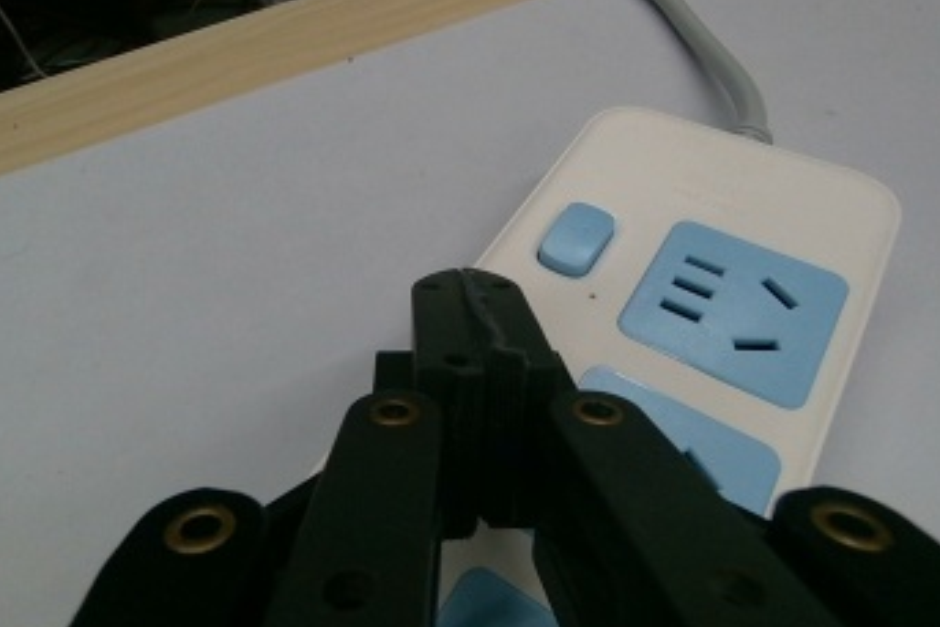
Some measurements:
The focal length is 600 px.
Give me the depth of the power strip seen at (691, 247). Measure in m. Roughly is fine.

0.12m

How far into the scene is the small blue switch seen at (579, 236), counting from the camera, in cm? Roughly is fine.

12cm

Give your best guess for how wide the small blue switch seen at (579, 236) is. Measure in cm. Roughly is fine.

1cm

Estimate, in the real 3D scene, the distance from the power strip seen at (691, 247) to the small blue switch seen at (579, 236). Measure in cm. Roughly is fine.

2cm

